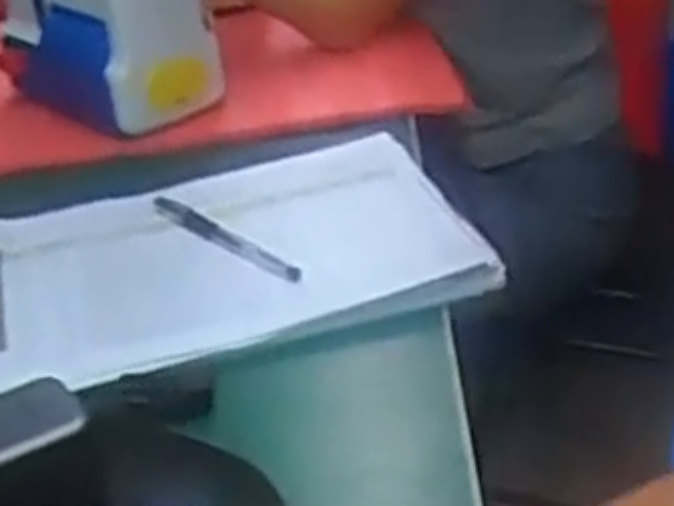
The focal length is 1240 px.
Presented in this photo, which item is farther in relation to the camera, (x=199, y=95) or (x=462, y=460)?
(x=199, y=95)

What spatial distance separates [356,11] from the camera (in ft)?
3.556

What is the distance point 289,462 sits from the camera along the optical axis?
0.579 meters

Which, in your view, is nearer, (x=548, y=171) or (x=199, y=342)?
(x=199, y=342)

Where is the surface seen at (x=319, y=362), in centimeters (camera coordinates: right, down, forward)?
(-0.9, 5.8, 66.2)

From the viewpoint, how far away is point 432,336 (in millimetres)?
693

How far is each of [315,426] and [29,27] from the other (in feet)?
1.565

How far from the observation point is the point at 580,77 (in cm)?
119.4

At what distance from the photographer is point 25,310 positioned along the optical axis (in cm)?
75.3

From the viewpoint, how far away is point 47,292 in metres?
0.766

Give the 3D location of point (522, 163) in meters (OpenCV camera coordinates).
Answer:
(0.174, -0.084, 1.155)

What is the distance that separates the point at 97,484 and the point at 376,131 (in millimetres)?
394

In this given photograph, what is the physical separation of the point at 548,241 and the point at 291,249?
55.7 cm

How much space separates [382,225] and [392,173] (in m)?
0.084

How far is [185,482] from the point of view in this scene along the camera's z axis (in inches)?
22.41

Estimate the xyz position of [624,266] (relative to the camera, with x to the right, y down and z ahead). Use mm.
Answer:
(308, 14, 1310)

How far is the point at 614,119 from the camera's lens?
1.265m

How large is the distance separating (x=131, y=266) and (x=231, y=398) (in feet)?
0.572

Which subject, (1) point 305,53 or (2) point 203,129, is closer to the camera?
(2) point 203,129

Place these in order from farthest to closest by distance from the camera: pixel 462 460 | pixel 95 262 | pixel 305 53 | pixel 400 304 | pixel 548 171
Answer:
1. pixel 548 171
2. pixel 305 53
3. pixel 95 262
4. pixel 400 304
5. pixel 462 460

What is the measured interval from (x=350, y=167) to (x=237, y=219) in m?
0.096

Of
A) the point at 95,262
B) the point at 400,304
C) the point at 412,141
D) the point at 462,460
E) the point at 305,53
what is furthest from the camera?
the point at 305,53

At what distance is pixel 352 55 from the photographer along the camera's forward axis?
1055mm
